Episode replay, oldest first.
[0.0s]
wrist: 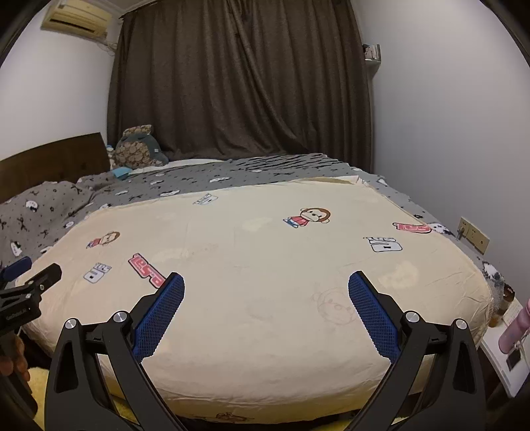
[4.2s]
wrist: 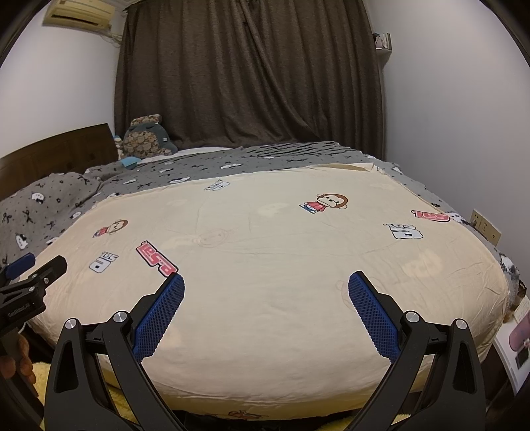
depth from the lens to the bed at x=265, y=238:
35.5cm
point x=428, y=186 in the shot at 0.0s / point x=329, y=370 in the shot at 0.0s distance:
145.3cm
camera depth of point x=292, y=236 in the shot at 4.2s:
35.3cm
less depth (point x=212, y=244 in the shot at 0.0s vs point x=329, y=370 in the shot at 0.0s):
point x=329, y=370 in the shot at 0.0s
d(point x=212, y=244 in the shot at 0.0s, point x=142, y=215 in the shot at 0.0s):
36.5cm
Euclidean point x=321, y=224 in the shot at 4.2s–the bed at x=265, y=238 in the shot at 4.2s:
11.1cm
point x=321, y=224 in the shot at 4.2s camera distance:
37.6cm
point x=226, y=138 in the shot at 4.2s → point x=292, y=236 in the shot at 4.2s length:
147.5cm
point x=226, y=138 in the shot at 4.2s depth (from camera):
160.4cm
